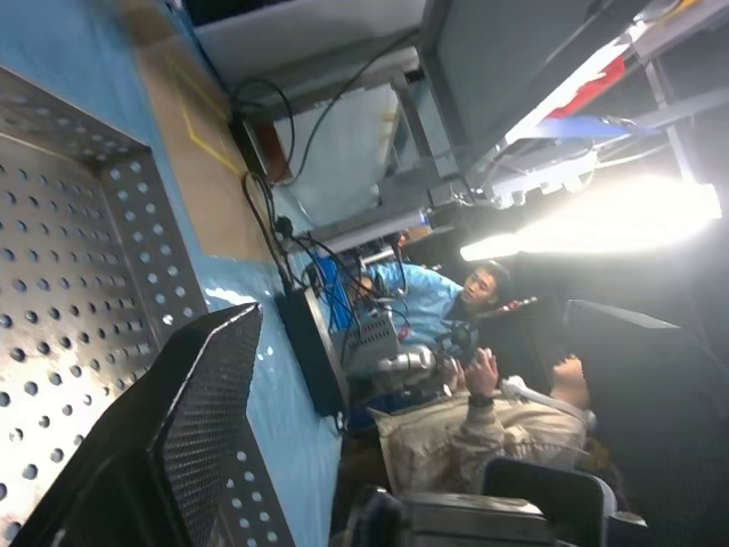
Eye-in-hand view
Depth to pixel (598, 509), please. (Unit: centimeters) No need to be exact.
Maybe 16 centimeters.
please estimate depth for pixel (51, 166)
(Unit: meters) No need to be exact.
Estimated at 0.24 meters.
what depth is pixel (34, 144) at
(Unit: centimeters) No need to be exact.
The depth is 23 centimeters.
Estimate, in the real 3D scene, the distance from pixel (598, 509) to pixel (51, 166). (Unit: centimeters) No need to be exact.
Around 31 centimeters.
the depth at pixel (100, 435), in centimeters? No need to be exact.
6 centimeters, roughly.
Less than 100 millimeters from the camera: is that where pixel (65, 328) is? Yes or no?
No
